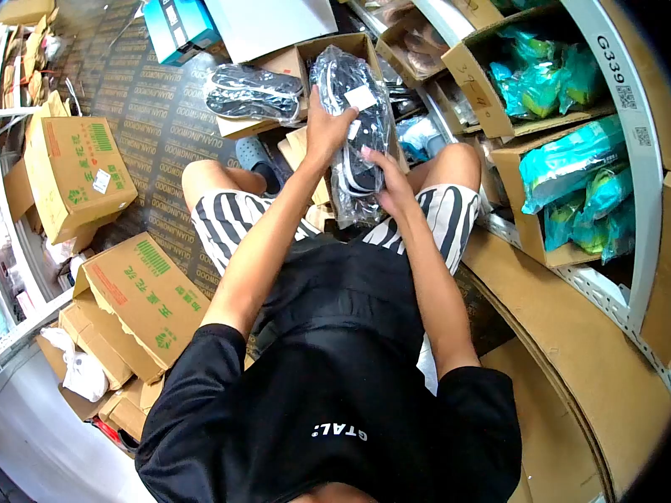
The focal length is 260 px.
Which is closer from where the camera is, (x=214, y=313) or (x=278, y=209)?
(x=214, y=313)

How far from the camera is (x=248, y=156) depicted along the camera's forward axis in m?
0.88

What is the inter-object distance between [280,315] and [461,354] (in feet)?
1.09

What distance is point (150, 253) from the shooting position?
1.00 meters

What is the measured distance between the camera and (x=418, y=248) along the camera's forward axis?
0.41 m

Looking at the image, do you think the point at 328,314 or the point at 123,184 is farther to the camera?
the point at 123,184

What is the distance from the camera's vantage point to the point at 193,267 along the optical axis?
110.3 centimetres

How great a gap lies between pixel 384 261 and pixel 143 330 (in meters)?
0.89

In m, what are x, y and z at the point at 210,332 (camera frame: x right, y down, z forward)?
(-0.154, 0.102, 0.283)

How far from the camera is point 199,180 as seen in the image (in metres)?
0.45

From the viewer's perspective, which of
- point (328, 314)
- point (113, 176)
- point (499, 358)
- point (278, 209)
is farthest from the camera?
point (499, 358)

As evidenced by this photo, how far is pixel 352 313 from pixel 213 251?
301 millimetres

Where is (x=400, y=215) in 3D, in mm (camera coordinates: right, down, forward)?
(110, -60, 424)

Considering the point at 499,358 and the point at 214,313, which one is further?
the point at 499,358

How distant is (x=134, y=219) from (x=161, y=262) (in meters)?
0.30

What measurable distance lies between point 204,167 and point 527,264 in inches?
28.44

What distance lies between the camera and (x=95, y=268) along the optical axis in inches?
26.95

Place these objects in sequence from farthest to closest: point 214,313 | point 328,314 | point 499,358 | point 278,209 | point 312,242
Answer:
point 499,358 → point 312,242 → point 328,314 → point 278,209 → point 214,313

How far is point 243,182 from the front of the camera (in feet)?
1.92

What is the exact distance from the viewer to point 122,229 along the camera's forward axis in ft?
3.46

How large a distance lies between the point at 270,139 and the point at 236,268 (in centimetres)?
99.6

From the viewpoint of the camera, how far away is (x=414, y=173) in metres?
0.63

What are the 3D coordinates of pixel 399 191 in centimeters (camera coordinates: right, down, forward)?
(10.7, -9.7, 40.7)
